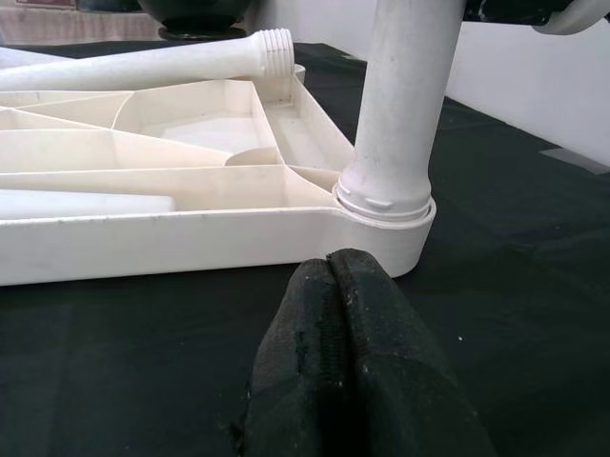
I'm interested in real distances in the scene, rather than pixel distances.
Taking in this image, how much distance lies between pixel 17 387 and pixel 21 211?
0.09 m

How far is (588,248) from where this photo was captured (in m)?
0.26

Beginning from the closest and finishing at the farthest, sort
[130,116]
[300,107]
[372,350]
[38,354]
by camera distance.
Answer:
[372,350] < [38,354] < [130,116] < [300,107]

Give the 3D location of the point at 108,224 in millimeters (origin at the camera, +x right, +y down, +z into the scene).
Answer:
(-95, -2, 182)

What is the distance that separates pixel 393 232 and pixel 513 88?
14.65 inches

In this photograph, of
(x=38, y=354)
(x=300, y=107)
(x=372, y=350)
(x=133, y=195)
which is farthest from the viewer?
(x=300, y=107)

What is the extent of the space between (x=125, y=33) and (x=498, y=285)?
4.734 ft

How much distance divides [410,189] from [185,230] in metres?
0.12

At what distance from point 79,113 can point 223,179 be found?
19.7 cm

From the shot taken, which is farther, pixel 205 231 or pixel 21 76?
pixel 21 76

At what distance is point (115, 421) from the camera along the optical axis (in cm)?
14.4

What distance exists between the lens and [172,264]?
204mm

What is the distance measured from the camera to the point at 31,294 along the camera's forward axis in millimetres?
191

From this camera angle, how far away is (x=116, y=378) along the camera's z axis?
158 mm

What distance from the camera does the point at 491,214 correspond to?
0.966ft

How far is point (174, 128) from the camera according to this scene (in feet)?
1.22

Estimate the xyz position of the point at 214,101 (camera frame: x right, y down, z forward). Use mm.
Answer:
(-98, -132, 402)

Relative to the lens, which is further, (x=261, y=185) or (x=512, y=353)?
(x=261, y=185)

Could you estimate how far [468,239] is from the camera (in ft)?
0.86

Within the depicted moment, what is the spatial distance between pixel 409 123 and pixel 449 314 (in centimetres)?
10.0

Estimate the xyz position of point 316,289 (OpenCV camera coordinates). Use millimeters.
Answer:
(2, 12, 75)

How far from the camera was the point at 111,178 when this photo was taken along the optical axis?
214 mm
